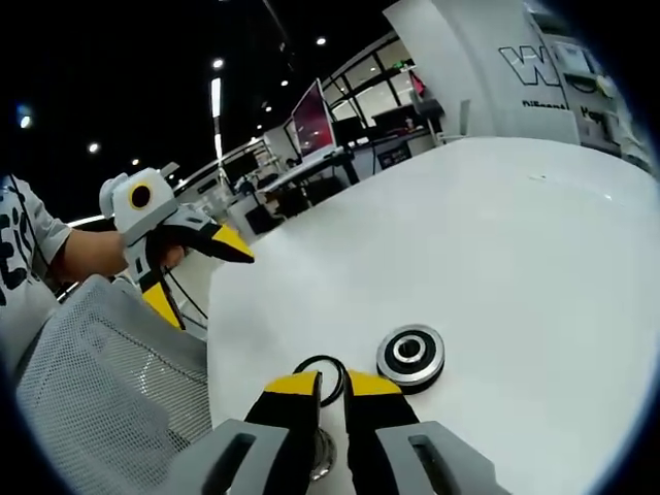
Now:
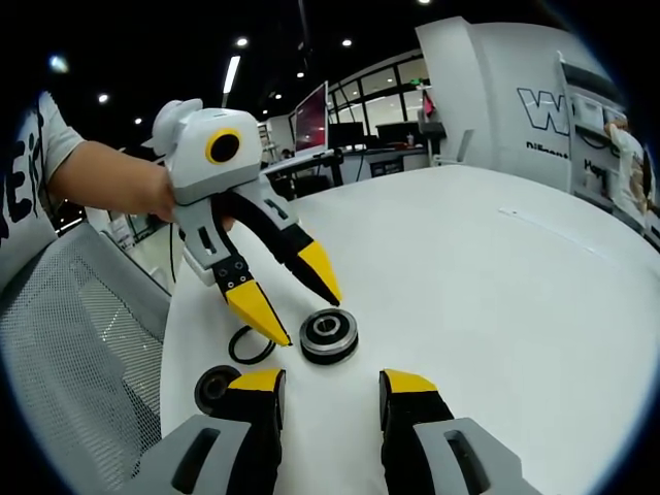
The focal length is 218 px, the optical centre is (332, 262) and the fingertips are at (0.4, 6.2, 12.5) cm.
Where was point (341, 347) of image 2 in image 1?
[430, 374]
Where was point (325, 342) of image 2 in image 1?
[410, 372]
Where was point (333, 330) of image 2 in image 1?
[418, 355]
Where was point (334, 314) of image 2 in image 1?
[415, 332]
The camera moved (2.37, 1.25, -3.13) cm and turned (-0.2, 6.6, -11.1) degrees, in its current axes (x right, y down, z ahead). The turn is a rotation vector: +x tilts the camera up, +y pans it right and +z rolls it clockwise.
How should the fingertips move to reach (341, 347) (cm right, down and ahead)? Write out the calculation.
Match in image 1: (430, 374)
Lens distortion: too large to triangulate
Depth ≈ 13.6 cm
Right of the camera ≈ 0.6 cm
Down from the camera ≈ 5.6 cm
From the fingertips = (right, down, depth) - fingertips = (0.6, 5.6, 13.6) - (0.4, 6.2, 12.5) = (0.2, -0.6, 1.1) cm
If I closed now, would that point be between the fingertips? maybe
